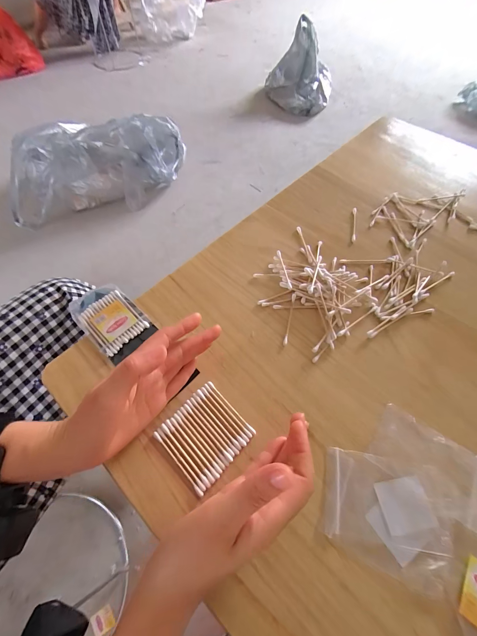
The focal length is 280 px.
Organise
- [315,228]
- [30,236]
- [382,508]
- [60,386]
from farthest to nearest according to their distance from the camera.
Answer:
1. [30,236]
2. [315,228]
3. [60,386]
4. [382,508]

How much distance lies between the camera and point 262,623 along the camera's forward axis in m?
0.20

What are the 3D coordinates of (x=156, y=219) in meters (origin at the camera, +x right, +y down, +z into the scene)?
(-0.334, -0.401, 1.122)

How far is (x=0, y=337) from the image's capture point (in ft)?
1.09

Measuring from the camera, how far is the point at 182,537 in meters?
0.17

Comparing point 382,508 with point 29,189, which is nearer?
point 382,508

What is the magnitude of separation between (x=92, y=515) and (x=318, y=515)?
626mm

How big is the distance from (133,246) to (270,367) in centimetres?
95.9

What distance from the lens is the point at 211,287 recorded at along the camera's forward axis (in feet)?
1.14

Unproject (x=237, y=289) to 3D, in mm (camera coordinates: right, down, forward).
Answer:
(-1, -35, 346)

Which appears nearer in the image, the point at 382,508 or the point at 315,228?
the point at 382,508

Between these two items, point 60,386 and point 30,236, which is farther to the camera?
point 30,236

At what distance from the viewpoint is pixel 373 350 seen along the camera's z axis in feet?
1.01

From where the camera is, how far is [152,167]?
114.8 cm

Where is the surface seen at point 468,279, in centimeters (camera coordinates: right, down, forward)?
(29.6, -4.9, 35.9)

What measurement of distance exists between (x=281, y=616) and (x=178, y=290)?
316 millimetres

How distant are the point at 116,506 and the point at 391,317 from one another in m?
0.70

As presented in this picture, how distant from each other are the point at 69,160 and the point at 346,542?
4.676ft

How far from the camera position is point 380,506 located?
238mm

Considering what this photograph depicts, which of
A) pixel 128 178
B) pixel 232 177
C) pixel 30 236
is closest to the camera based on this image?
pixel 128 178

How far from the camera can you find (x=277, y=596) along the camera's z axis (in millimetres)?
212

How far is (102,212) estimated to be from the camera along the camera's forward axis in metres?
1.17

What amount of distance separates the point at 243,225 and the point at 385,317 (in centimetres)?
22.1
